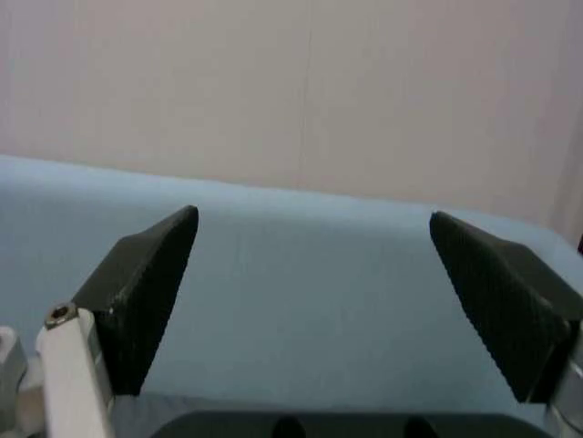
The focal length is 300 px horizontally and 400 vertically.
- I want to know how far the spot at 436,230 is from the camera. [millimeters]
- I'd say 118 millimeters.
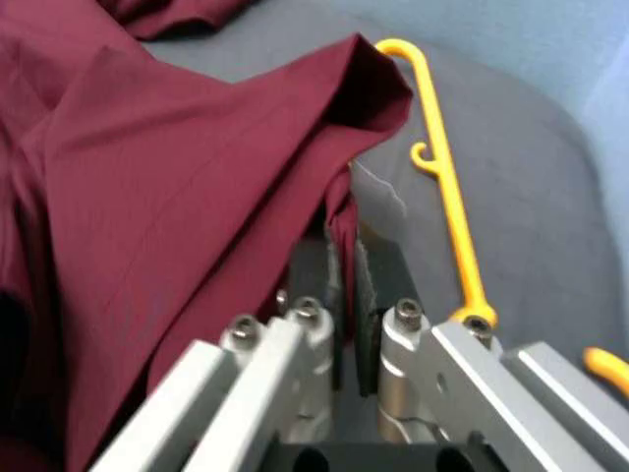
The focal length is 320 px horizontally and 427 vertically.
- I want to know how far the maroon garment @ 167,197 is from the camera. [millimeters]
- I'd say 162 millimeters.
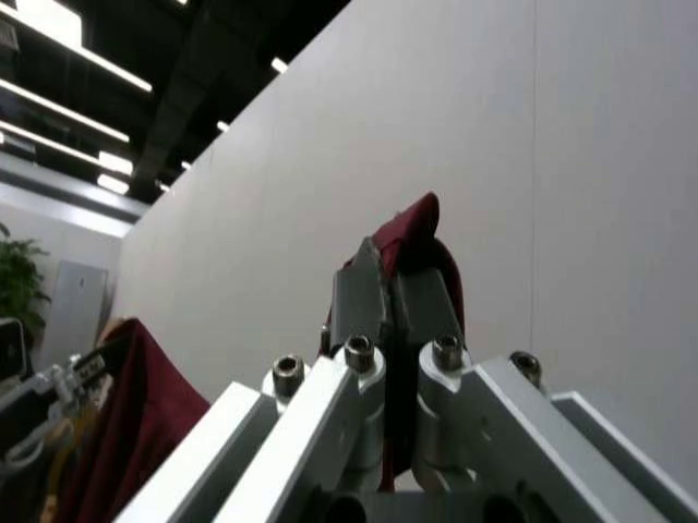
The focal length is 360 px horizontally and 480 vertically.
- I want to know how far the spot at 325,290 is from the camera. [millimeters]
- I'd say 1070 millimeters.
